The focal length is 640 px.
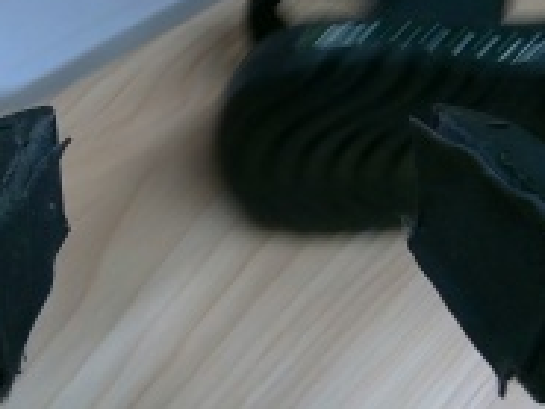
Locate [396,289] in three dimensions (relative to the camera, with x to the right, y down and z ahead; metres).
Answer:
(0.039, 0.027, 0.215)

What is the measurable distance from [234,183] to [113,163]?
0.144 ft

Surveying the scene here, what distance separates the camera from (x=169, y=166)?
0.710ft

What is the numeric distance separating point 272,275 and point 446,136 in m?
0.11

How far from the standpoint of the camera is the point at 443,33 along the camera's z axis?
0.17 metres

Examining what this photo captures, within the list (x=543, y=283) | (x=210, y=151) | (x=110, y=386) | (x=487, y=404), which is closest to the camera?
(x=543, y=283)

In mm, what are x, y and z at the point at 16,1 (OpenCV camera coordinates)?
(-95, -76, 225)

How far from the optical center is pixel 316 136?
0.18 meters

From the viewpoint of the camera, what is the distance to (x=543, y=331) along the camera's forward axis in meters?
0.08

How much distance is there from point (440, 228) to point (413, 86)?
0.273 feet

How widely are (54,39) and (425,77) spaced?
130mm

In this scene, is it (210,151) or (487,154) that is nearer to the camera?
(487,154)

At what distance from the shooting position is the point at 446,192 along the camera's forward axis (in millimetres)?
100

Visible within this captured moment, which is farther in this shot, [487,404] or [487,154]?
[487,404]

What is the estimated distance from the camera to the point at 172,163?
21.8 centimetres

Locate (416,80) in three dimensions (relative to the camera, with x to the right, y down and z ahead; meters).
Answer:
(0.038, -0.033, 0.176)

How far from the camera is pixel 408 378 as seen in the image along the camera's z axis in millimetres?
201

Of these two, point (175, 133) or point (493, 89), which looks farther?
point (175, 133)

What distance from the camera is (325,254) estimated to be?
0.704 feet

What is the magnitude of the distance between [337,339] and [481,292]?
11.2 centimetres

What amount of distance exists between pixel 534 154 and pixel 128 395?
0.419 feet

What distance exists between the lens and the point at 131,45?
0.24m

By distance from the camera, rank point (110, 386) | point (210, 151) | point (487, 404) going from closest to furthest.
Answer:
point (110, 386) → point (487, 404) → point (210, 151)
